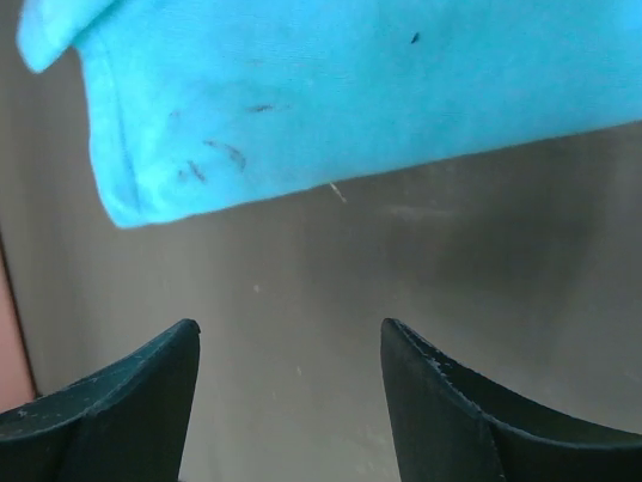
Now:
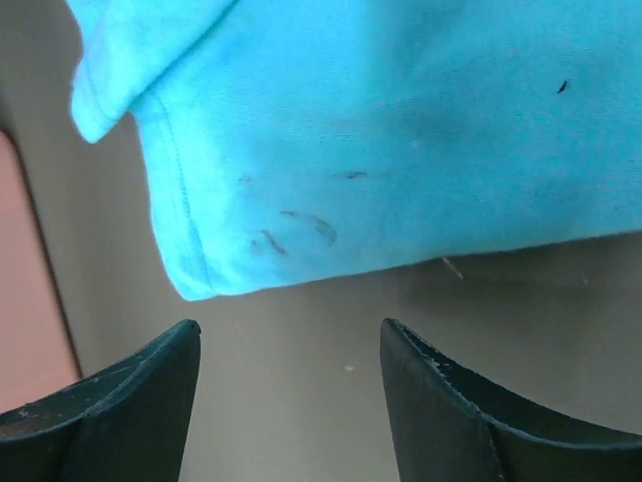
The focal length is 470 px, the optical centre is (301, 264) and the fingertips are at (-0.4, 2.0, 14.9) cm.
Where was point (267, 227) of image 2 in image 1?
[191, 157]
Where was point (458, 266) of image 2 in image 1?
[342, 191]
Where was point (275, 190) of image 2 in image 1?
[200, 123]
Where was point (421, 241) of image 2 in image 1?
[312, 167]
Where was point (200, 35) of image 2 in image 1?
out of view
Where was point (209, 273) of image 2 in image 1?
[140, 201]
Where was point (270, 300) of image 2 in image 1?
[191, 224]
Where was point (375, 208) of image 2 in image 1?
[279, 138]
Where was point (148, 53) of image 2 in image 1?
out of view
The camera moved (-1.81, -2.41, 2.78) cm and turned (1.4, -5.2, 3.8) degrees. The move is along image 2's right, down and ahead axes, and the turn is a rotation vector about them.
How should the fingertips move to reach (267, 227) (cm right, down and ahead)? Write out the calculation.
In image 1: (191, 157)
Lens distortion: small
With the camera's turn undone = (191, 157) rotated by (-1.4, 5.2, -3.8) degrees = (229, 177)
Parallax in y = 177 - 227 = -50 px
Pixels from centre = 177 - 264 = -87 px
Depth = (focal length · move down - pixels from centre · move ahead) / parallax = (470 · (-2.41) - (-87) · 2.78) / (-50) = (-1132.7 - (-241.86)) / (-50) = -890.84 / (-50) = 17.8 cm
Right of the camera = (x - centre x) · depth / focal length = (267 - 301) · 17.8 / 470 = -1.3 cm
Down from the camera = (y - centre y) · depth / focal length = (227 - 264) · 17.8 / 470 = -1.4 cm
Offset = (right, down, depth) - fingertips = (-1.3, -1.4, 17.8) - (-0.4, 2.0, 14.9) = (-0.9, -3.4, 2.9) cm
Between the fingers? no
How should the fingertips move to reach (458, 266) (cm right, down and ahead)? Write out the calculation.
In image 1: (342, 191)
Lens distortion: small
With the camera's turn undone = (342, 191) rotated by (-1.4, 5.2, -3.8) degrees = (381, 198)
Parallax in x = 381 - 458 = -77 px
Pixels from centre = 381 - 301 = 80 px
Depth = (focal length · move right - pixels from centre · move ahead) / parallax = (470 · (-1.81) - 80 · 2.78) / (-77) = (-850.7 - 222.4) / (-77) = -1073.1 / (-77) = 13.9 cm
Right of the camera = (x - centre x) · depth / focal length = (458 - 301) · 13.9 / 470 = 4.6 cm
Down from the camera = (y - centre y) · depth / focal length = (266 - 264) · 13.9 / 470 = 0.1 cm
Offset = (right, down, depth) - fingertips = (4.6, 0.1, 13.9) - (-0.4, 2.0, 14.9) = (5.0, -1.9, -1.0) cm
Between the fingers? no
